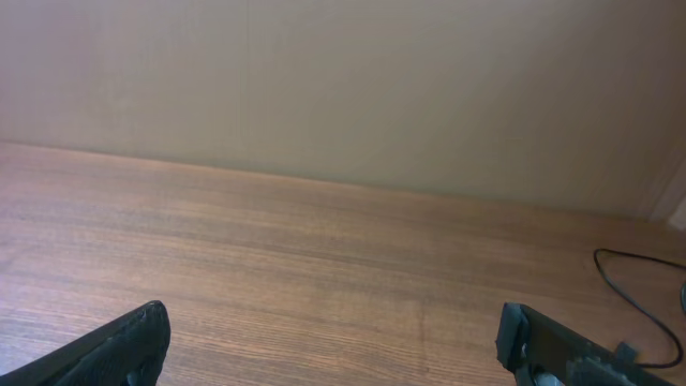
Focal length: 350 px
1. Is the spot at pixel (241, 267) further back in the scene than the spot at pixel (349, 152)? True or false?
False
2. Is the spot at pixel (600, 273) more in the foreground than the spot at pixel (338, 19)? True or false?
True
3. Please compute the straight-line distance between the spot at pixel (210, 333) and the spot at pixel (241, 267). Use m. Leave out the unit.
0.097
